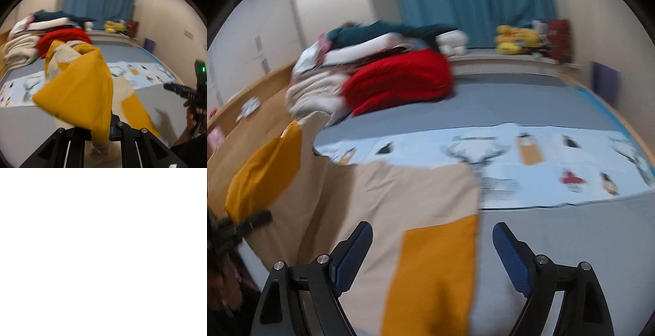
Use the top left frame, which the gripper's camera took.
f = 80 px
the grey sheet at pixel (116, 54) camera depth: 30.0 inches
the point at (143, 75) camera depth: 21.2 inches
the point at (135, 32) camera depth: 43.7 inches
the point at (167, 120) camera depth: 11.5 inches
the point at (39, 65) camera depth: 20.6 inches
